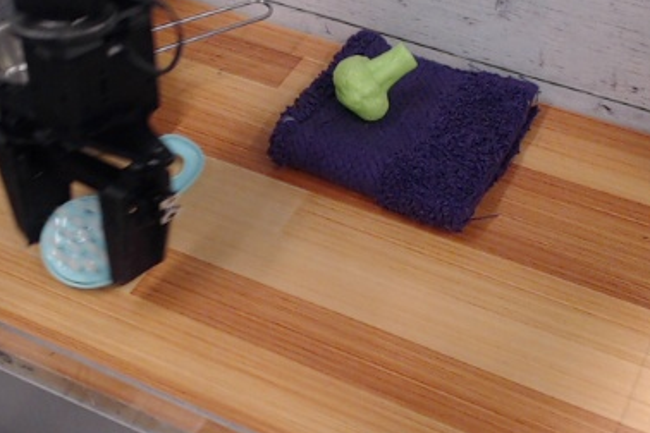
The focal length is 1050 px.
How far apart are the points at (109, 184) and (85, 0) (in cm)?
7.1
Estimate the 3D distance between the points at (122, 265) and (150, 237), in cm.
2.0
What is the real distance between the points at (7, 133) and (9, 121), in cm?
0.6
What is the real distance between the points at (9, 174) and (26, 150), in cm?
1.3
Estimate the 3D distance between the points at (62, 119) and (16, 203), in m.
0.063
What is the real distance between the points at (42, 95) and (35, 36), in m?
0.033
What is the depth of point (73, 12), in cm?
39.0
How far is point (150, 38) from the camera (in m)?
0.426
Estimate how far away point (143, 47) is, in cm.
42.4
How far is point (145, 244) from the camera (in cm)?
43.9
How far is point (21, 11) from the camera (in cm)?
39.1
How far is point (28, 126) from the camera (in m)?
0.447
